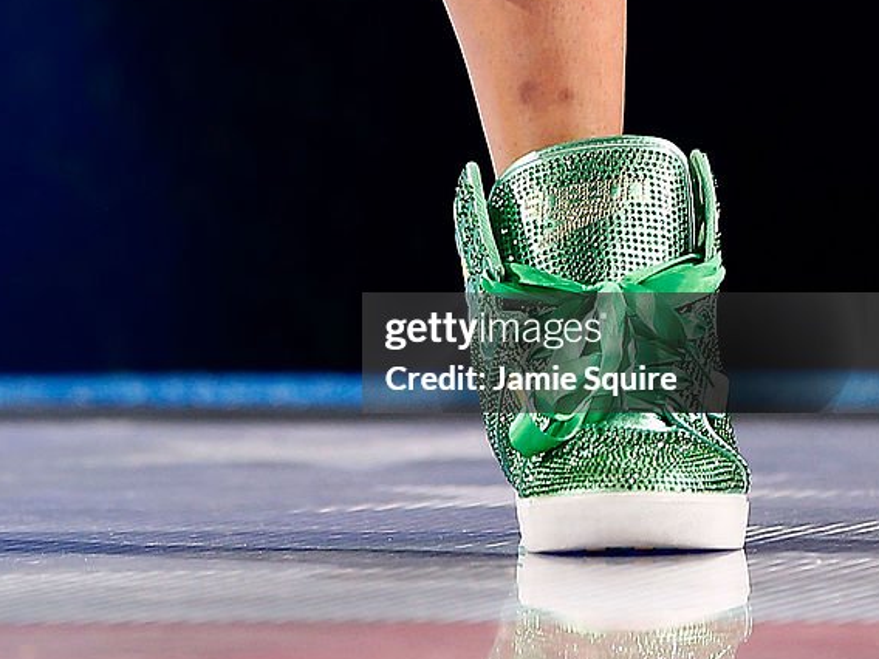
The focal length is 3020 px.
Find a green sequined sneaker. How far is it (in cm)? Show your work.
Position in the image: (588, 266)
Opposite edges: (573, 144), (643, 546)
Size in pixels = √((643 - 573)² + (546 - 144)²) = 408 px
Real size ≈ 18.9 cm
Distance = focal length × real size / size in pixels = 3020 × 18.9 / 408 = 139.9 cm
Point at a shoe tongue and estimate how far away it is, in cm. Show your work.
Position in the image: (595, 209)
Opposite edges: (488, 218), (690, 197)
Size in pixels = √((690 - 488)² + (218 - 197)²) = 203 px
Real size ≈ 9.5 cm
Distance = focal length × real size / size in pixels = 3020 × 9.5 / 203 = 141.3 cm
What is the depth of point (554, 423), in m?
1.36
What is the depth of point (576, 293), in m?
1.39
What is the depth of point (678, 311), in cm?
139.1
